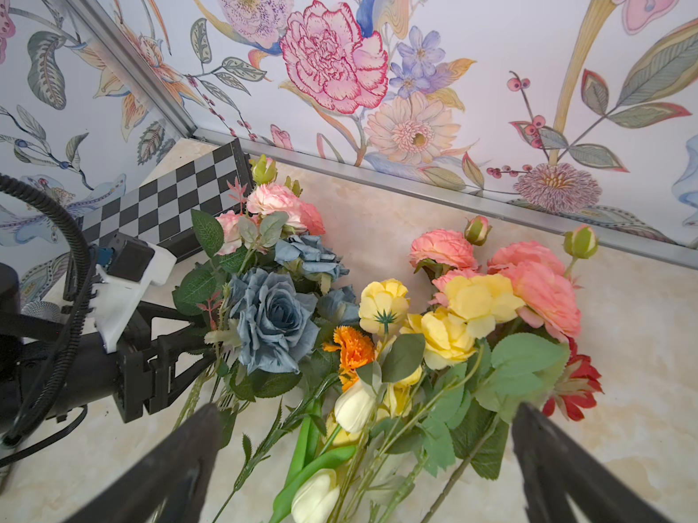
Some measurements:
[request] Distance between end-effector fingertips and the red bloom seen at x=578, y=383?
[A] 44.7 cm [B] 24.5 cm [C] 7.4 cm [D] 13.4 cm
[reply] B
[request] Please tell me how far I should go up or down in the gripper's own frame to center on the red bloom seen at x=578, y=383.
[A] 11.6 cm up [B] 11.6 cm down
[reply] B
